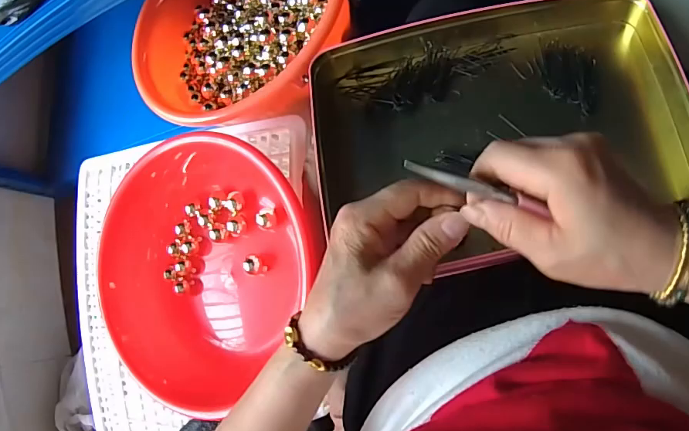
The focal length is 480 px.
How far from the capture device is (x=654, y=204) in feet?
0.636

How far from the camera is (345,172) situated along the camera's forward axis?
1.343 ft

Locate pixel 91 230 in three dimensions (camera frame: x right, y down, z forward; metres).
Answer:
(-0.445, 0.022, 0.740)

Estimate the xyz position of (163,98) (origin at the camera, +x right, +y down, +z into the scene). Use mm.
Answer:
(-281, -172, 670)

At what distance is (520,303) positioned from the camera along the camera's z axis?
0.994ft

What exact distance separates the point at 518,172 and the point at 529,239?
34 mm

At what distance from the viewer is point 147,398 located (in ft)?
2.228

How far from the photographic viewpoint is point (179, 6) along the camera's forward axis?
72.8 cm

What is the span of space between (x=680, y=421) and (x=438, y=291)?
19.6 cm

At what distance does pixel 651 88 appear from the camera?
350 millimetres

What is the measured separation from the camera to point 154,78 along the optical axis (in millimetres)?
681

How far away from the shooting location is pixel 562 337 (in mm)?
253

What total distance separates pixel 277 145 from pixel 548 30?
0.383 meters

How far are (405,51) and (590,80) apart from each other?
17.1cm

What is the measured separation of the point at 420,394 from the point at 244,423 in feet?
0.380

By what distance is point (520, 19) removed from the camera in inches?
15.58

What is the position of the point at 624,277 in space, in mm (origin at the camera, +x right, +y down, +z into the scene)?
(128, 29, 191)

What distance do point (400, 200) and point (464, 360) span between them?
0.353ft
